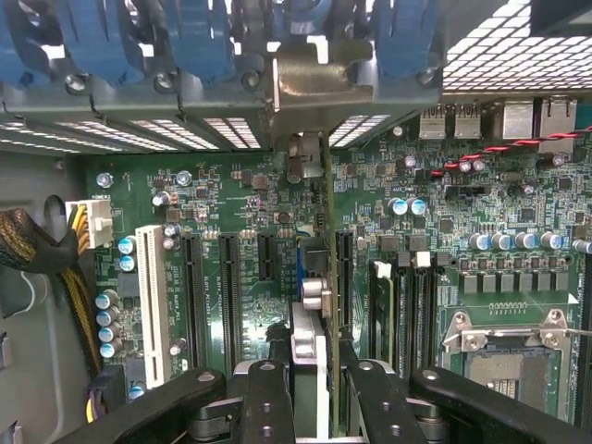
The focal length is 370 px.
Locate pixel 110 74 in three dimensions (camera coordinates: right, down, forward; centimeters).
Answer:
(-3.9, -3.2, 7.5)

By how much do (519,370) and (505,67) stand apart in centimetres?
17.1

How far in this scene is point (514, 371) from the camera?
0.684 ft

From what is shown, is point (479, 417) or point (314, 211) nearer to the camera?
point (479, 417)

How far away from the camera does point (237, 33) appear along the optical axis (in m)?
0.08

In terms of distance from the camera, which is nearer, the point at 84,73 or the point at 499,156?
the point at 84,73

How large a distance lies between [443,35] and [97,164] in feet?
0.58

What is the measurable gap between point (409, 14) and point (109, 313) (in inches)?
7.65

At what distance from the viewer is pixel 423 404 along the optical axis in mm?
92

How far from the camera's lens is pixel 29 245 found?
12.9 centimetres

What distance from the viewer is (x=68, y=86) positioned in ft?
0.27

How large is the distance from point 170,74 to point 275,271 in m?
0.13

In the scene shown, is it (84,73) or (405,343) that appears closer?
(84,73)

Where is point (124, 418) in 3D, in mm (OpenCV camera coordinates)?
(-37, 41, 77)

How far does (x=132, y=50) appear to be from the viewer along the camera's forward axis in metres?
0.07

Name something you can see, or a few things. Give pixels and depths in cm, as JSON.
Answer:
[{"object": "blue slot latches", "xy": [111, 45], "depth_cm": 7.0}, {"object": "green motherboard", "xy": [462, 230], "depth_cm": 20.1}, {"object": "bare silver CPU socket", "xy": [508, 342], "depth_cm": 20.7}, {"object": "gpu", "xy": [315, 305], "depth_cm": 14.2}]

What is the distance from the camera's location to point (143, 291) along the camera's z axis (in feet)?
0.61

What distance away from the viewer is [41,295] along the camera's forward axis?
0.509 feet
